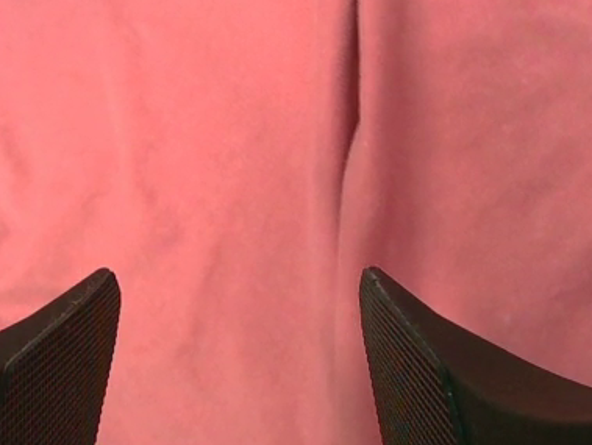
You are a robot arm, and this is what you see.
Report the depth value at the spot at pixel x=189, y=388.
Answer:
Maybe 28.0 centimeters.
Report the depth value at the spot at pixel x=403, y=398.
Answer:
Maybe 11.1 centimeters.
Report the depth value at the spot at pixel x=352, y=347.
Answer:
Maybe 24.4 centimeters.
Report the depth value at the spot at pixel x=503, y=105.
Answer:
Maybe 21.2 centimeters.
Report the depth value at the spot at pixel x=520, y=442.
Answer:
Maybe 6.1 centimeters.
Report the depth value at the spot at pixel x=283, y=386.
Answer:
Maybe 26.0 centimeters.
